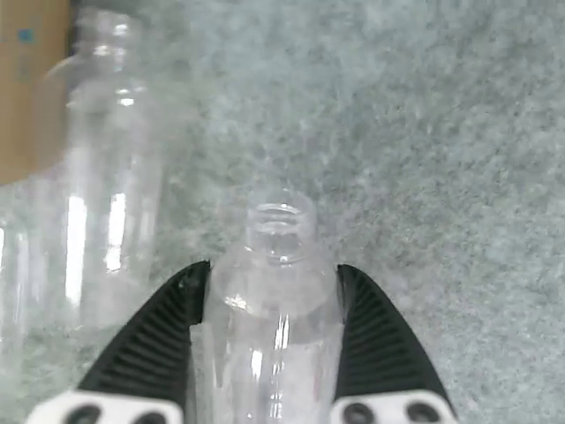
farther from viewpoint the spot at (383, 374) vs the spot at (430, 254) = spot at (430, 254)
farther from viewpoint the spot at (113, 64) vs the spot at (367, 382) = spot at (113, 64)
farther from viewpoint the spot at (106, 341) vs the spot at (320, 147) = spot at (106, 341)
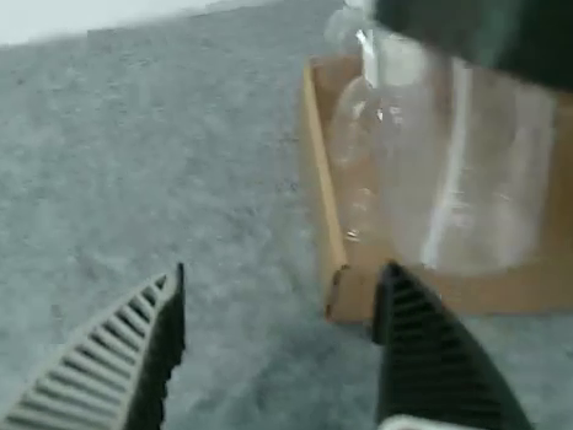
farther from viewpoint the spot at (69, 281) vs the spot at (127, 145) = spot at (127, 145)
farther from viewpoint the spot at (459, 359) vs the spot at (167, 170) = spot at (167, 170)
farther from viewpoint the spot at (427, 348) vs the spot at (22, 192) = spot at (22, 192)
